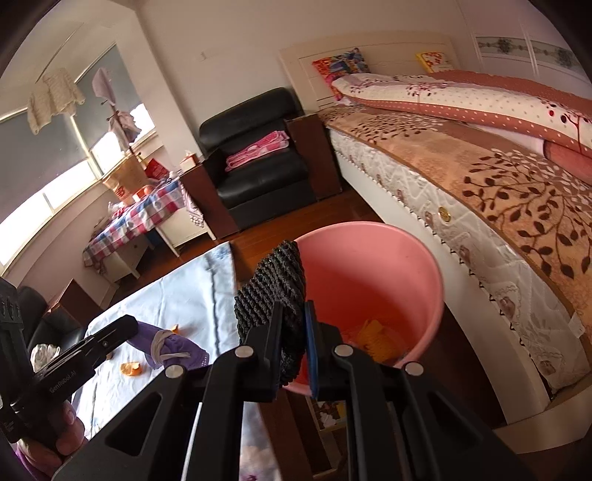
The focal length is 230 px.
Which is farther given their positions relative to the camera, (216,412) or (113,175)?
(113,175)

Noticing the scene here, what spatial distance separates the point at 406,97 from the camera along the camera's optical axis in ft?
2.17

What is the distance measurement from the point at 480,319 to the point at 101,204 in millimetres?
2832

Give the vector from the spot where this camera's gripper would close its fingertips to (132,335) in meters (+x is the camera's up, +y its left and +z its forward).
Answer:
(-0.034, 0.138, 0.019)

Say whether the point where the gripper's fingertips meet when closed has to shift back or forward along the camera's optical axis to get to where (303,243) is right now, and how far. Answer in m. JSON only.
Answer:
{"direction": "forward", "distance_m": 0.188}

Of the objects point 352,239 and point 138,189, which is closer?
point 352,239

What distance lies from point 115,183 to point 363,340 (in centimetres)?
199.7

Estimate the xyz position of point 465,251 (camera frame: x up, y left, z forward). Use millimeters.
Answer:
(2, -367, 389)

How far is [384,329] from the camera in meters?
0.39

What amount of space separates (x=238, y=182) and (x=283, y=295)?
50.56 inches

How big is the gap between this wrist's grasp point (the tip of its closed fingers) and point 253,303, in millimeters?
36

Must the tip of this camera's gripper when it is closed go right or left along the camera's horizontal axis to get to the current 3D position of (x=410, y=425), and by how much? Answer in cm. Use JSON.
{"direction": "right", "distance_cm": 3.4}

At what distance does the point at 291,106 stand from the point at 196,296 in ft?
5.39

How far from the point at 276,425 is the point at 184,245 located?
177.0cm

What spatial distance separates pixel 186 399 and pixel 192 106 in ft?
6.94

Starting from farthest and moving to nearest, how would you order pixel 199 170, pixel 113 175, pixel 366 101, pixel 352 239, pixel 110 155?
pixel 110 155 > pixel 113 175 > pixel 199 170 > pixel 366 101 > pixel 352 239

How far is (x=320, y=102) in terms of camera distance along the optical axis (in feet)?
4.92

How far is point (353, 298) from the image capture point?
1.207 ft

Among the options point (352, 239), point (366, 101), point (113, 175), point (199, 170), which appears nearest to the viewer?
point (352, 239)

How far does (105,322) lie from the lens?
1.325 feet

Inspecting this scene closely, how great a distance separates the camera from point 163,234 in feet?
4.91

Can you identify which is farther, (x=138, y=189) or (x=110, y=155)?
(x=110, y=155)

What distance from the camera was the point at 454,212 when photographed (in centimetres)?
39.2

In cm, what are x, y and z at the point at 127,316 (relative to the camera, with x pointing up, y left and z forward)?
(-5.5, 14.4, 15.2)

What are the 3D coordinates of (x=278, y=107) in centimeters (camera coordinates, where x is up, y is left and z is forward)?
(108.6, 11.8, 147.3)

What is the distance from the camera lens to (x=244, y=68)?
4.532 ft

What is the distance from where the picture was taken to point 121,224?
1327 millimetres
